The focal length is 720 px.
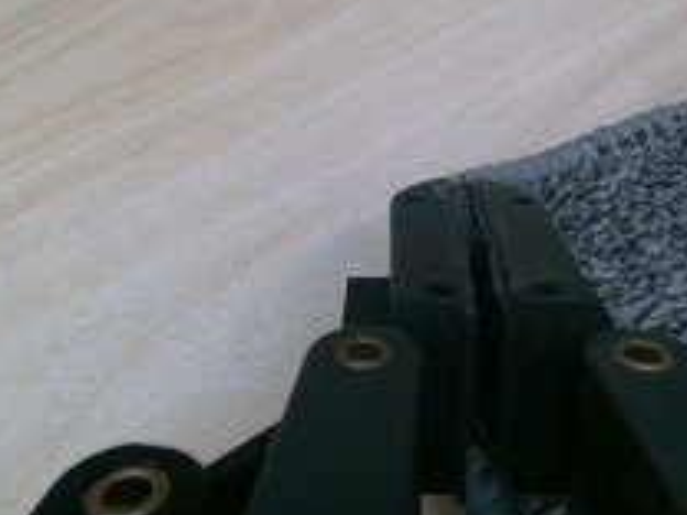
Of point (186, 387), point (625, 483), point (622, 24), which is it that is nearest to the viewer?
point (625, 483)

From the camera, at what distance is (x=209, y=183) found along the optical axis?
0.418ft

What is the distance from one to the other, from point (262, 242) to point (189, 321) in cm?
1.7

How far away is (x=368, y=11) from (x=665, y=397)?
101mm

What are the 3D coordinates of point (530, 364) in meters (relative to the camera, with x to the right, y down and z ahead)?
(0.020, 0.011, 0.075)

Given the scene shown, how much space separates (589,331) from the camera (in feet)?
0.24

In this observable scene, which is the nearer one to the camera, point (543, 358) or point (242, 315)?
point (543, 358)

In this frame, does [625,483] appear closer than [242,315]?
Yes

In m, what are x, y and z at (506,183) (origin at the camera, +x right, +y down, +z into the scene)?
(0.025, -0.011, 0.105)

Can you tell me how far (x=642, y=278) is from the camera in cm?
9.7

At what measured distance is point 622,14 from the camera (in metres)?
0.14

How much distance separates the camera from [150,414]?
4.43 inches

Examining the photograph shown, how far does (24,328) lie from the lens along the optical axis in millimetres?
120

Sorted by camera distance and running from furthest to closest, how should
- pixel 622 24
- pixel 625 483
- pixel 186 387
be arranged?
1. pixel 622 24
2. pixel 186 387
3. pixel 625 483

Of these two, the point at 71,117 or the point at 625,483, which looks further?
the point at 71,117

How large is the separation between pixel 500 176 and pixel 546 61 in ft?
0.12

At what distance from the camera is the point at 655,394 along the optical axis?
0.209 ft

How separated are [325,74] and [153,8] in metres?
0.04

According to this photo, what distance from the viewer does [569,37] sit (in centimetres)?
13.4

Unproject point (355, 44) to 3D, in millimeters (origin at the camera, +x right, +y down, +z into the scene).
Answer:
(2, -41, 137)

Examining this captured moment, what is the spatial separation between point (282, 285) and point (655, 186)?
0.198ft

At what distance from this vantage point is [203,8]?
0.14m

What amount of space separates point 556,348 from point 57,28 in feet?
0.39
